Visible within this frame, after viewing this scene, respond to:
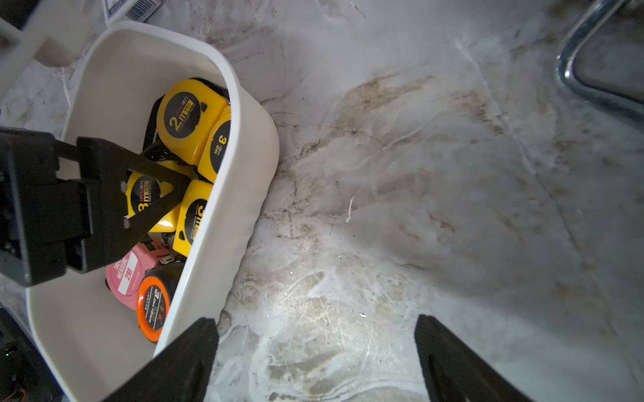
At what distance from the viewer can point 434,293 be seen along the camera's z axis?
0.453 feet

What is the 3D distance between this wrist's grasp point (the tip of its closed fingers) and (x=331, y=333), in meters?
0.076

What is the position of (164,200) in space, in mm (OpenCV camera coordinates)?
(-112, 1, 166)

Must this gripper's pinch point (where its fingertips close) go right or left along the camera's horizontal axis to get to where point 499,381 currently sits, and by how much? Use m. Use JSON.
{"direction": "right", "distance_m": 0.049}

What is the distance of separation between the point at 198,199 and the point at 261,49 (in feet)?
0.420

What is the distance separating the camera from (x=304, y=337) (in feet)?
0.550

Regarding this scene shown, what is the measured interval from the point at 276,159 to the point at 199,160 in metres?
0.066

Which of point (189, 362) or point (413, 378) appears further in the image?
point (413, 378)

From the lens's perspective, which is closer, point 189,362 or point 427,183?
point 189,362

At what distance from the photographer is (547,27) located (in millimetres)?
123

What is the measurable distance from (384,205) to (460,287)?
0.062 m

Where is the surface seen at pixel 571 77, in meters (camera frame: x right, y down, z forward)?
(0.127, -0.057, 0.112)

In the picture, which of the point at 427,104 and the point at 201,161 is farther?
the point at 201,161

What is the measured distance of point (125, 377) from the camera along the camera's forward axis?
178 mm

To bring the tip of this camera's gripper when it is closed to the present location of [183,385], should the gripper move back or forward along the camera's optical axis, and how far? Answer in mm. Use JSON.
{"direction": "back", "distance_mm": 18}

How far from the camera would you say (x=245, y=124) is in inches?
4.76

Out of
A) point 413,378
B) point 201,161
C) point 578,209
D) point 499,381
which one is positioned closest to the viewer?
point 499,381

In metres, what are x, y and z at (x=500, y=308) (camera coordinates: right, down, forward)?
(0.103, 0.057, 0.126)

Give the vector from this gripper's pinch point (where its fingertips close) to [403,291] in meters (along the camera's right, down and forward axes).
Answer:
(0.054, 0.004, 0.049)

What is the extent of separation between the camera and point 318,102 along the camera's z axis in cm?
17.1

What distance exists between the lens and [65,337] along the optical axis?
185 millimetres

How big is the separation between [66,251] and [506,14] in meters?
0.271

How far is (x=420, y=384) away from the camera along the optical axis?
0.456ft

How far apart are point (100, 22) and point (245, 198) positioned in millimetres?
337

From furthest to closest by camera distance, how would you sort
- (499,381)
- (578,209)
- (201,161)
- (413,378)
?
(201,161) > (413,378) > (578,209) > (499,381)

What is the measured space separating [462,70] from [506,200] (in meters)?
0.077

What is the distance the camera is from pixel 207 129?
17.6 centimetres
